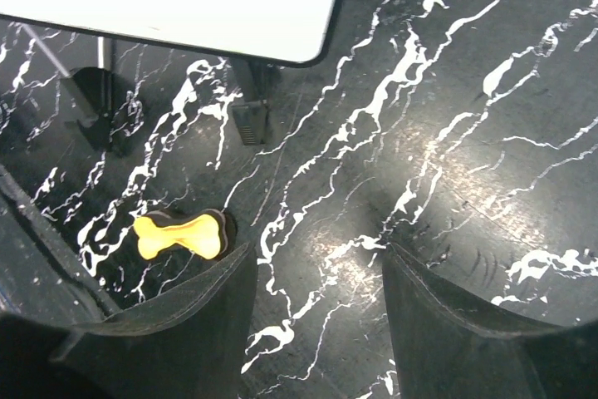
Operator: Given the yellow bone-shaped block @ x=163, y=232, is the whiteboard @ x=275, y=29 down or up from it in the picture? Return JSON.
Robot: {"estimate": "up"}
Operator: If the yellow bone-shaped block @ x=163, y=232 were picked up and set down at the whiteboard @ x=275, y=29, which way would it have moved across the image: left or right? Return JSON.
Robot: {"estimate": "right"}
